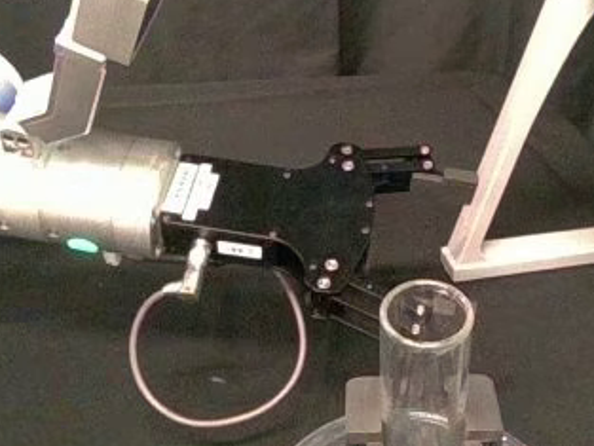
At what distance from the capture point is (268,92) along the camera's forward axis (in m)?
0.763

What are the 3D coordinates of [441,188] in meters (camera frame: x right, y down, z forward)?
(0.076, -0.018, 0.386)

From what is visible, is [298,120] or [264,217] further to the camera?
[298,120]

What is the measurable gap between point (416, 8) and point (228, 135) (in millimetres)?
252

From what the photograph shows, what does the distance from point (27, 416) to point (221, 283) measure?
0.138 meters

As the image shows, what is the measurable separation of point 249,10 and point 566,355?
18.58 inches

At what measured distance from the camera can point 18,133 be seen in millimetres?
325

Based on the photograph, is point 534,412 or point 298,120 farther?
point 298,120

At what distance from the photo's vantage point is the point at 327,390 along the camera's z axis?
1.378 feet

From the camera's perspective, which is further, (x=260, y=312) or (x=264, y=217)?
(x=260, y=312)

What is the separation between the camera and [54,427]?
0.403 m

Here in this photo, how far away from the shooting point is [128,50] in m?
0.263

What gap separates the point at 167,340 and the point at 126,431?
66 mm

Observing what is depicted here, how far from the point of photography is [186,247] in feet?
1.186

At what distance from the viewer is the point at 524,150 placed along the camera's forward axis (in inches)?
25.78

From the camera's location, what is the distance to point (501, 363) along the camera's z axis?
442 mm

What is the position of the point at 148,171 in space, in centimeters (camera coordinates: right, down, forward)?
(-6.7, -2.4, 35.0)

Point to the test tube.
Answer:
(422, 412)
